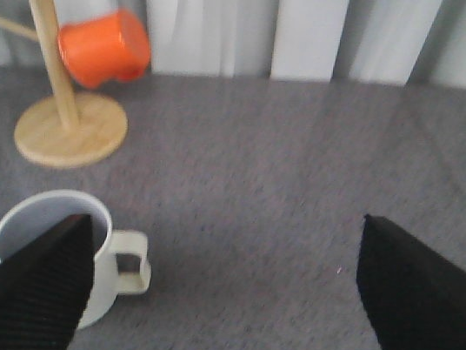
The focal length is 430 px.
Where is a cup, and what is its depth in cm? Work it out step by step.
Position in the image: (106, 48)
Edge pixels: (63, 62), (147, 38)
Span in the image = √((147 − 63)² + (62 − 38)²) = 87 px
True span ≈ 9.4 cm
Depth = focal length × true span / span in the image = 430 × 9.4 / 87 = 46.5 cm
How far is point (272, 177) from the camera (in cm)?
50.8
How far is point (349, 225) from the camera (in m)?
0.47
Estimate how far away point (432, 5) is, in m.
0.57
